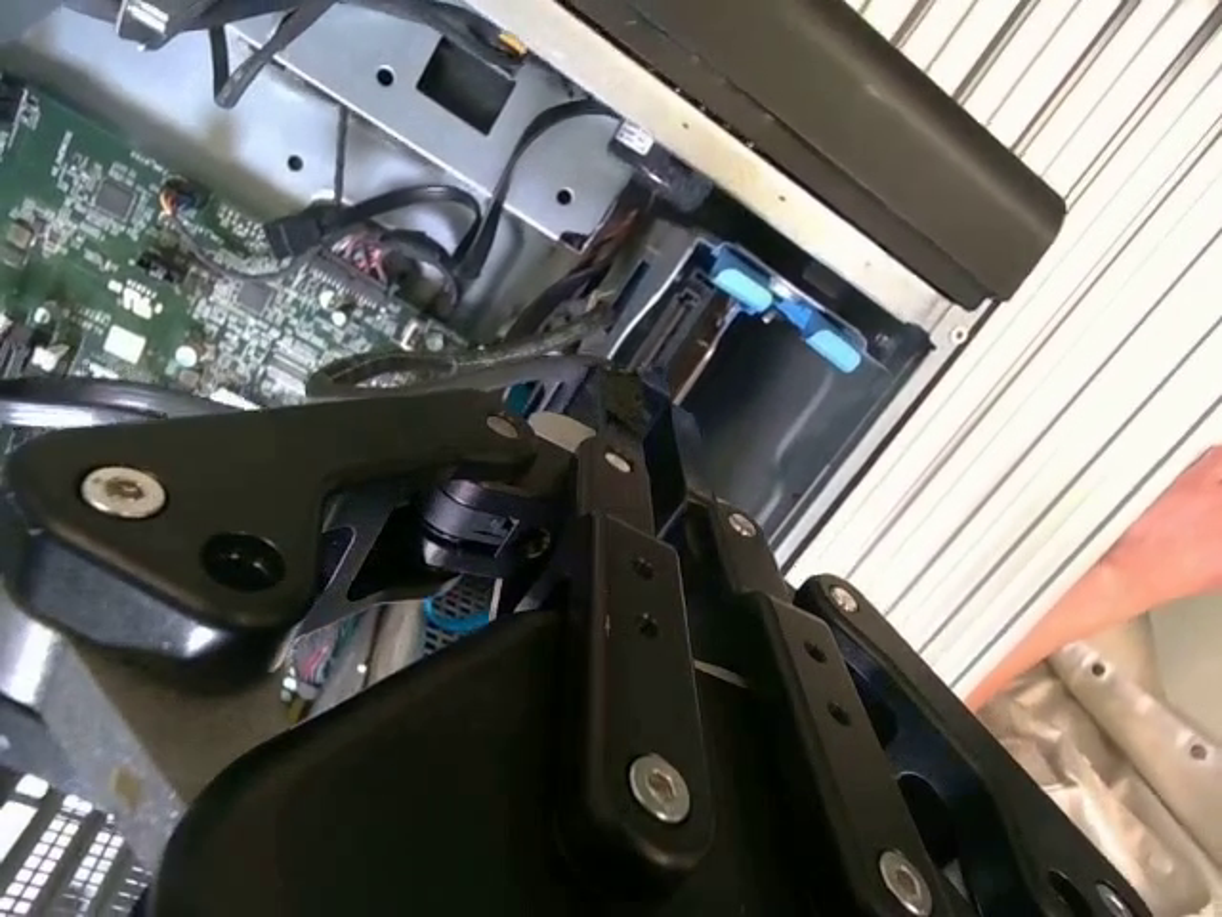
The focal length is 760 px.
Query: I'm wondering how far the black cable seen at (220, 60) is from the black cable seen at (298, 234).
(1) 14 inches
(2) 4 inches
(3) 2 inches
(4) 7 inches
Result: 2
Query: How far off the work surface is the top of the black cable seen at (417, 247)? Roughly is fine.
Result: 1 inch
